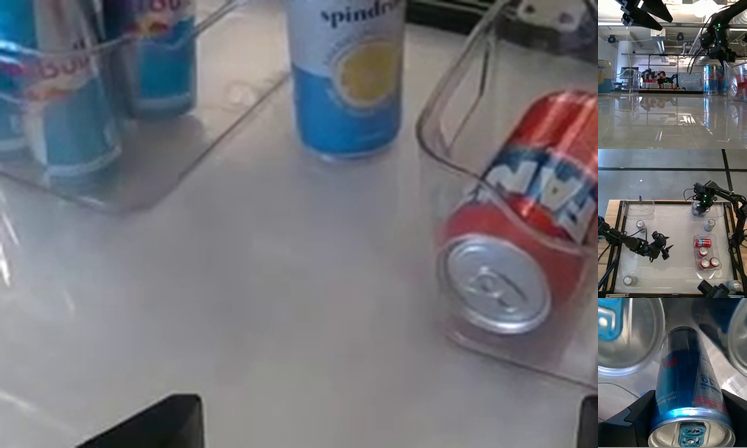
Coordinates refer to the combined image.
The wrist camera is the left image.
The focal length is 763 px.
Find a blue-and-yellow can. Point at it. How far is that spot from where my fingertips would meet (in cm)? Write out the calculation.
Where the fingertips would meet: pixel (404, 433), depth ~ 11.0 cm
Blue-and-yellow can: pixel (345, 33), depth ~ 40.3 cm
Ahead = object depth - fingertip depth = 40.3 - 11.0 = 29.3 cm
Right of the fingertips ~ -0.4 cm
Down from the fingertips ~ -16.1 cm
Distance = sqrt(ahead**2 + right**2 + down**2) = sqrt(29.3**2 + (-0.4)**2 + (-16.1)**2) = 33.4 cm
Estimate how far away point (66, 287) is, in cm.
39.8
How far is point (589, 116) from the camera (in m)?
0.364
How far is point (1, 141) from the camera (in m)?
0.440
